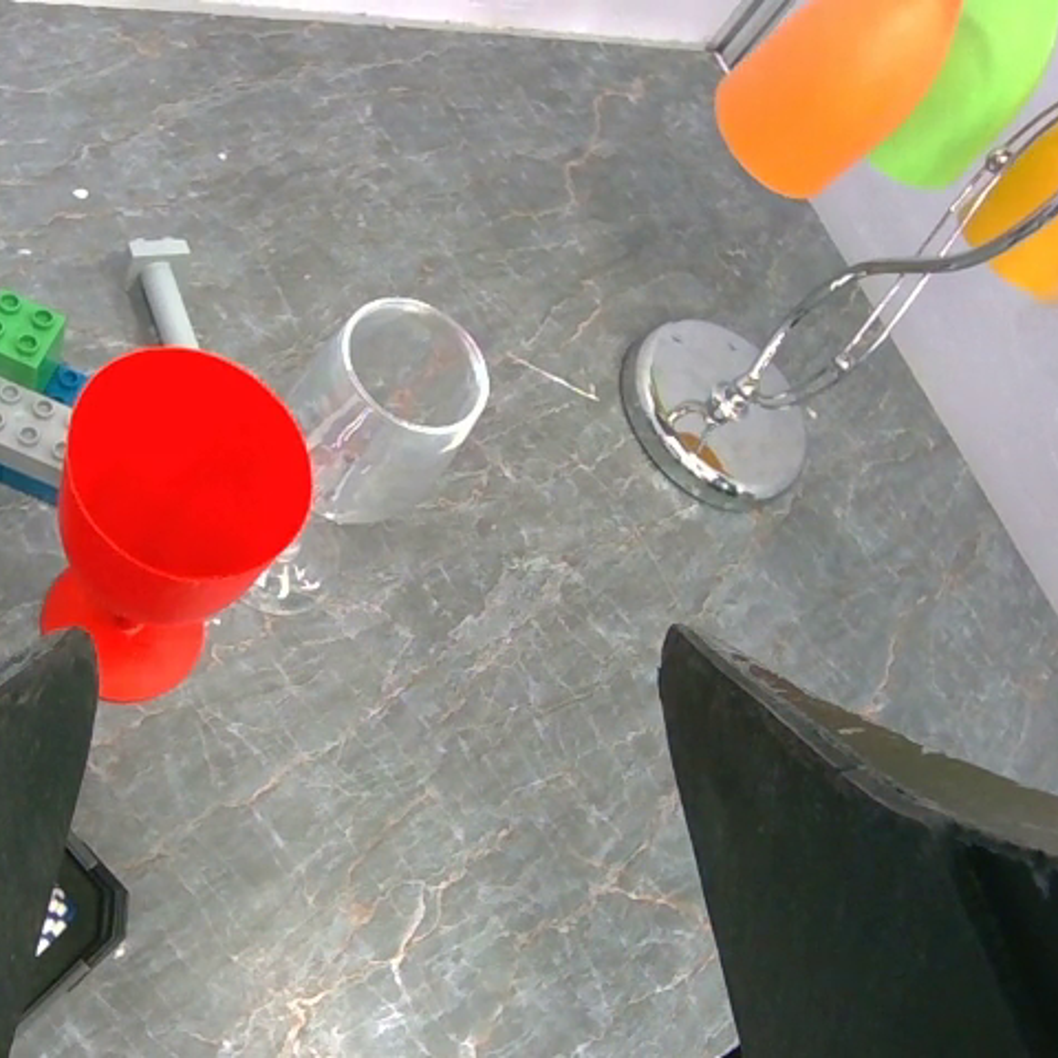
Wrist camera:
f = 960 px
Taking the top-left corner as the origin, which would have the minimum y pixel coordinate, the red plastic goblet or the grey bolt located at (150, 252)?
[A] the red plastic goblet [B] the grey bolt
[B]

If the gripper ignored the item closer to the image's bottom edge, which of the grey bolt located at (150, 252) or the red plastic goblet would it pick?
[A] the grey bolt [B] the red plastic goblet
[A]

